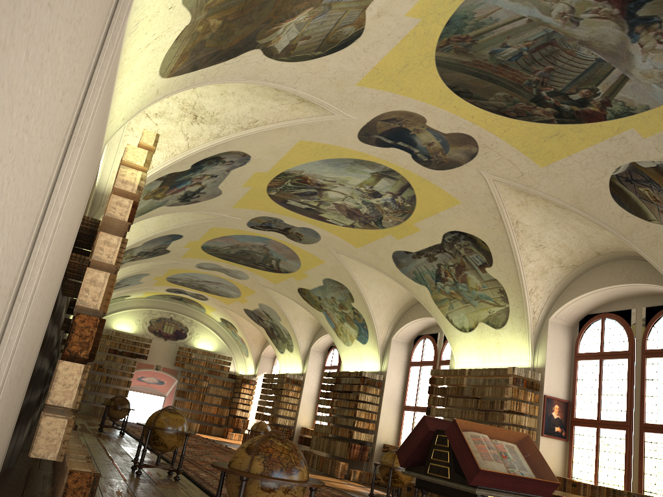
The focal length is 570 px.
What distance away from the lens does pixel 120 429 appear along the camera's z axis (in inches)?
849

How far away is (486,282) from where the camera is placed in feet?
50.7

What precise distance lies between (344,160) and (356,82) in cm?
355

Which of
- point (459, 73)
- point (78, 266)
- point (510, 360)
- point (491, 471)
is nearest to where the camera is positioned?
point (491, 471)

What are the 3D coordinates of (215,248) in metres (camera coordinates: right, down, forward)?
(-4.47, -0.43, 22.19)

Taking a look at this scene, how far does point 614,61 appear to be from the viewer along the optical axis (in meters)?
8.51

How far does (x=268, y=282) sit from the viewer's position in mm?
25452

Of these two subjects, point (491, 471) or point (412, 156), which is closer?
point (491, 471)

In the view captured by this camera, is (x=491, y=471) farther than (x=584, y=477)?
No

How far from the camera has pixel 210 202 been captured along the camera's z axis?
1595 centimetres

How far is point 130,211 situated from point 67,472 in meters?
3.08

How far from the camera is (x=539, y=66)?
29.4 ft

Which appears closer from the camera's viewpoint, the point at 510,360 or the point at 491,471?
the point at 491,471

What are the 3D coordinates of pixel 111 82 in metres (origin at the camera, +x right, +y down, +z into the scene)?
(-1.70, -1.37, 4.43)

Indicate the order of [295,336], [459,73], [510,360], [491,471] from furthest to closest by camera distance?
[295,336]
[510,360]
[459,73]
[491,471]

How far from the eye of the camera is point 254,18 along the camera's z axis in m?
6.77

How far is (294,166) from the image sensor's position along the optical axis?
13.6 m

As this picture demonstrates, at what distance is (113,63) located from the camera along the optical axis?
409 centimetres

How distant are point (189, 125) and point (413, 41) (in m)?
4.54

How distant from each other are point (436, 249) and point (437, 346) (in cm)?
579

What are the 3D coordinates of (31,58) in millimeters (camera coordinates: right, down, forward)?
(-952, -639, 1821)

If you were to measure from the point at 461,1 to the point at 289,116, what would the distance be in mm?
4203

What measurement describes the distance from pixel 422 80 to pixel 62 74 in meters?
7.97
